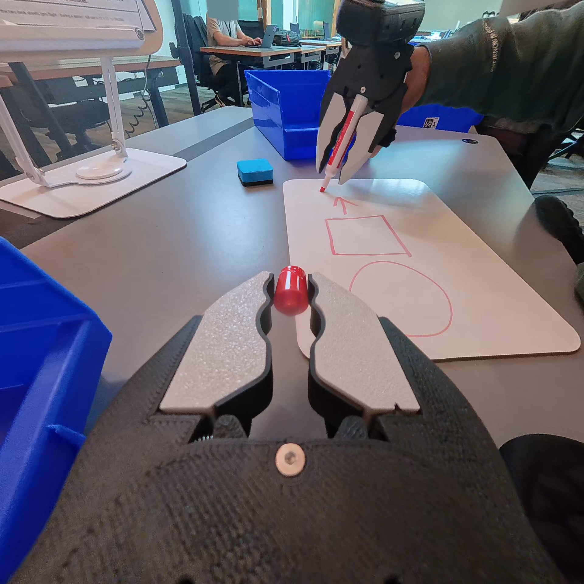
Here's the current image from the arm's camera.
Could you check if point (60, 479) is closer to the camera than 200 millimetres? Yes.
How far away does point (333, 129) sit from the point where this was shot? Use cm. 32.4 centimetres.
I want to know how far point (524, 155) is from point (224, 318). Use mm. 1029 millimetres.
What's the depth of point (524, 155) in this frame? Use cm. 71.8 centimetres.
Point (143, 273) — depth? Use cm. 24.0 centimetres.
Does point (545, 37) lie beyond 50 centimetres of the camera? No.
